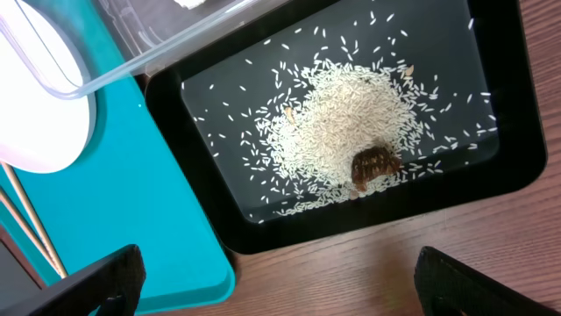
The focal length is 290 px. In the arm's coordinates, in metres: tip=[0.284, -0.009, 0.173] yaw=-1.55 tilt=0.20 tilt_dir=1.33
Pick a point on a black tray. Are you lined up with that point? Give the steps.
Black tray: pixel (509, 167)
Going straight down, the gripper lands at: (316, 125)
Error right in the image ≈ 0.153 m
Error up in the image ≈ -0.020 m
Image right, in the arm's axes = (cos(yaw), sin(yaw)) = (cos(-1.55), sin(-1.55)) = (0.021, -1.000)
Image up, in the arm's axes = (-sin(yaw), cos(yaw)) = (1.000, 0.021)
Move = error right × image right + error up × image up = 0.153 × (0.021, -1.000) + (-0.020) × (1.000, 0.021) = (-0.017, -0.153) m
Goal = tip + move = (0.284, -0.009) + (-0.017, -0.153) = (0.267, -0.162) m
Distance to move = √((-0.017)² + (-0.153)²) = 0.154 m
Lined up (within 0.02 m)? 0.154 ≥ 0.02, so no
